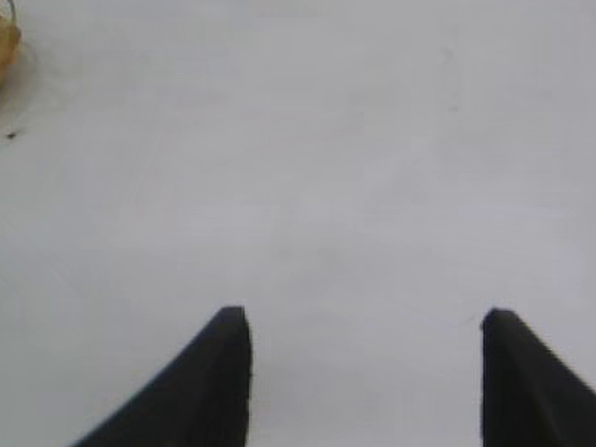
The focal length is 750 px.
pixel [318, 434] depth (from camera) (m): 0.336
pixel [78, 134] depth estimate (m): 0.450
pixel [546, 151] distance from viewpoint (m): 0.428
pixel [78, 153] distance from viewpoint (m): 0.441
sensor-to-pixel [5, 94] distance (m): 0.471
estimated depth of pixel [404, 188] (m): 0.415
